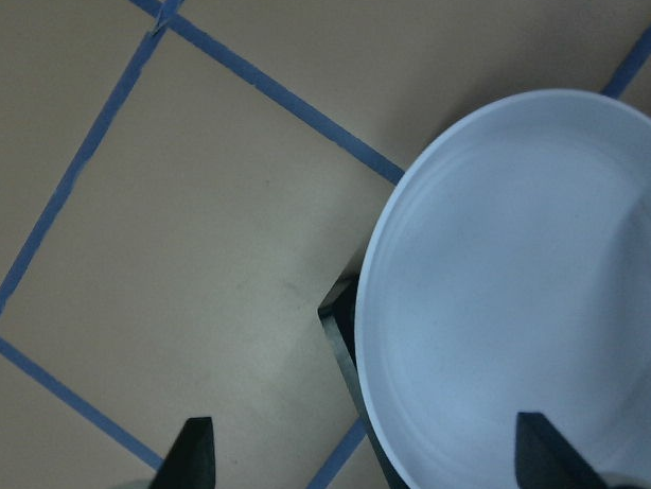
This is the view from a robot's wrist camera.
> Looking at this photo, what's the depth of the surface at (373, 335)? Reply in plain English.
I'd say 23.3 cm.
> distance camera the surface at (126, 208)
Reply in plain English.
Around 30.2 cm.
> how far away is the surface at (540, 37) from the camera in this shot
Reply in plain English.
Roughly 26.7 cm from the viewpoint.
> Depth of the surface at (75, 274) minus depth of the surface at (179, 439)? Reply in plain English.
18.0 cm more distance.
